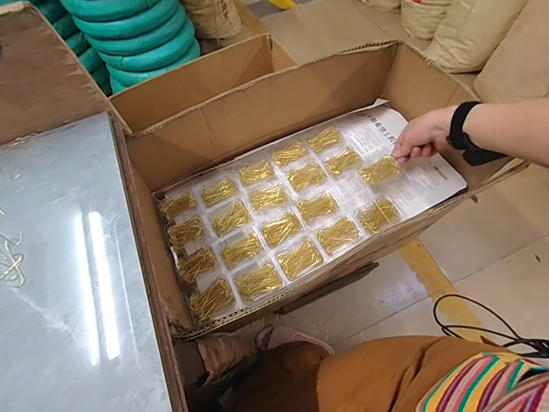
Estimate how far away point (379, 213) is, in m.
0.506
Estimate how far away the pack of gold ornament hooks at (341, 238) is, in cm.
50.0
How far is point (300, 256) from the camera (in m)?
0.476
